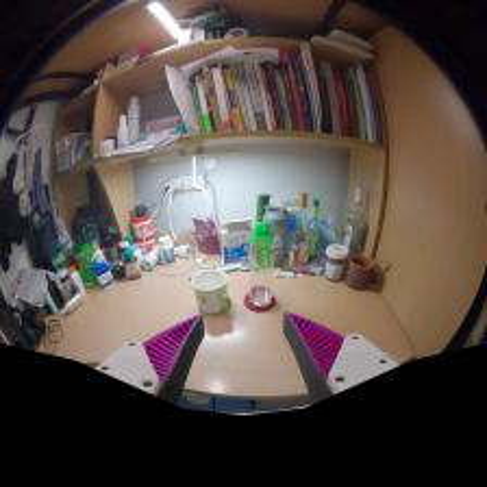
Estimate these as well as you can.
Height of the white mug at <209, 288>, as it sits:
90 millimetres
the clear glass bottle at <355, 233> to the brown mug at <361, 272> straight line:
157 millimetres
